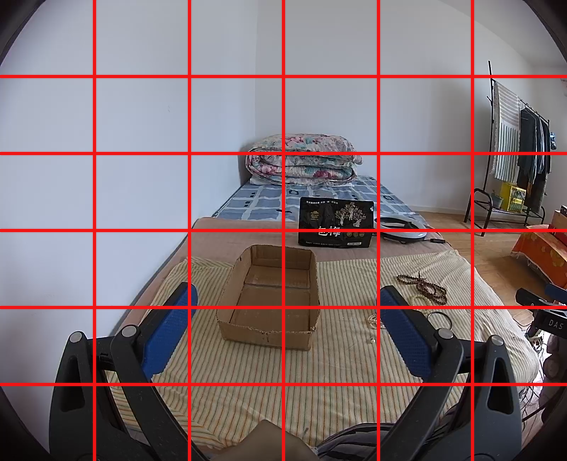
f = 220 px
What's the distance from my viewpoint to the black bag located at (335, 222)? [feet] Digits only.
2.2
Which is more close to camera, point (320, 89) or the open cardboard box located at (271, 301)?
open cardboard box located at (271, 301)
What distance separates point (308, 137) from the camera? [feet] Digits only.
4.4
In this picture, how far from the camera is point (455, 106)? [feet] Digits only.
4.7
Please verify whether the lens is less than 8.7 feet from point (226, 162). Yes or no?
Yes.
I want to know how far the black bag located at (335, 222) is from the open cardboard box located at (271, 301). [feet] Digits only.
1.1
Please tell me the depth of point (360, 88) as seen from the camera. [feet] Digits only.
5.0
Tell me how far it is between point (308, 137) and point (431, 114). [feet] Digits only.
4.4
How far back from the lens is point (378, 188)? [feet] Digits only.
4.7
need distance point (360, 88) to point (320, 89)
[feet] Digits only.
1.1
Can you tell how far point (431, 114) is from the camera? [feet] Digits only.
5.0
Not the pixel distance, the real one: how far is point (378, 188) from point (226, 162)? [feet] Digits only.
3.4
